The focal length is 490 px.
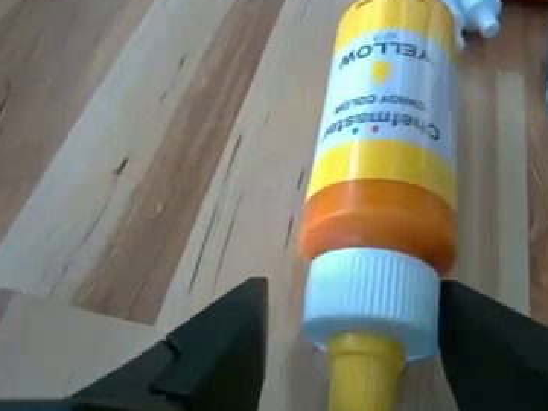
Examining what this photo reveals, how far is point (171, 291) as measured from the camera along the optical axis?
0.122 m

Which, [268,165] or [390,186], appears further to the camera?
[268,165]

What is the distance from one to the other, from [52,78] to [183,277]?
82 mm

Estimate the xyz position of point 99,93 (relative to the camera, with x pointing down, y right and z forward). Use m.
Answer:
(-0.034, -0.053, 0.156)

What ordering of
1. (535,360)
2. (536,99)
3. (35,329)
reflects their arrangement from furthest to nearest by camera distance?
(536,99) → (35,329) → (535,360)

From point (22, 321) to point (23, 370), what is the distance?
0.038ft

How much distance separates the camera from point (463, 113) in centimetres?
15.7

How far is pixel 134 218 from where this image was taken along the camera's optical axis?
0.133 meters

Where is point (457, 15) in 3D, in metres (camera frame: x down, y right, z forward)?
(-0.064, 0.062, 0.163)

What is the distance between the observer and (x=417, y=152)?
9.8 centimetres

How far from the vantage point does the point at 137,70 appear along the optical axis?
162 millimetres

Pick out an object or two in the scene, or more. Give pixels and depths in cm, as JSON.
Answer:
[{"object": "yellow food coloring bottle", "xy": [381, 140], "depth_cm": 10.0}]

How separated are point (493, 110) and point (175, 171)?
0.340 ft

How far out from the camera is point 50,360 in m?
0.113

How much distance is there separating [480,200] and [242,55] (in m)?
0.090

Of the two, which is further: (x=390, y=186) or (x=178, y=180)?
(x=178, y=180)

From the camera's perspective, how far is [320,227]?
0.097 meters

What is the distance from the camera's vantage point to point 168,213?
0.134 metres
